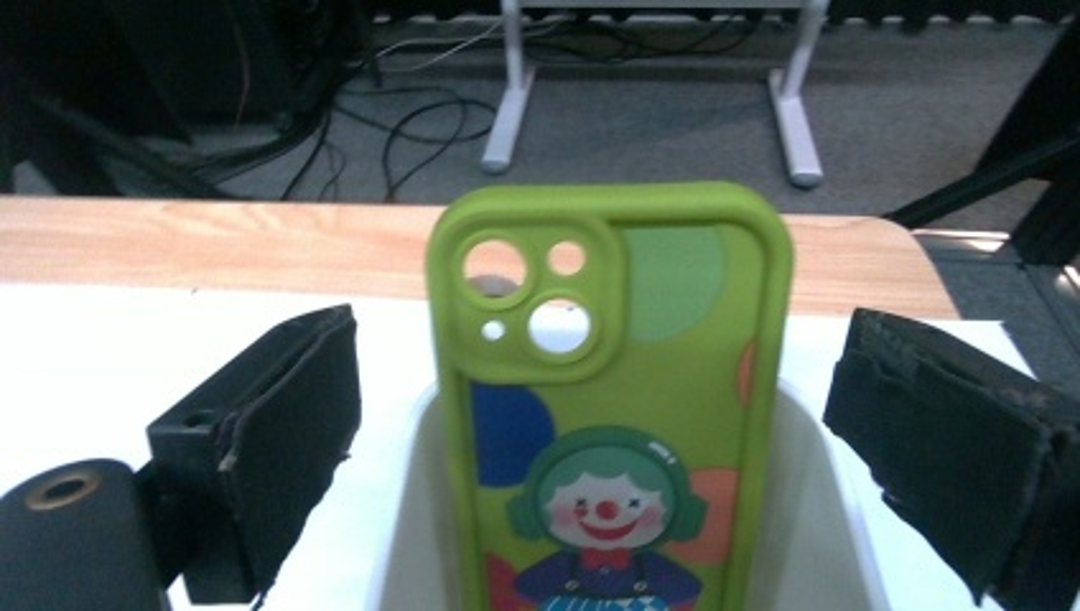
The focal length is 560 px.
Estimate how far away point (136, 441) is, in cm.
23.7
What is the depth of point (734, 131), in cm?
148.3
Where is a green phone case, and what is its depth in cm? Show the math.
Location: (612, 408)
Edges: (441, 397), (773, 397)
Apparent size = 773 - 441 = 332 px
Real size ~ 7.4 cm
Distance from the camera = focal length * real size / apparent size = 560 * 7.4 / 332 = 12.5 cm
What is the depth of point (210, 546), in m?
0.062
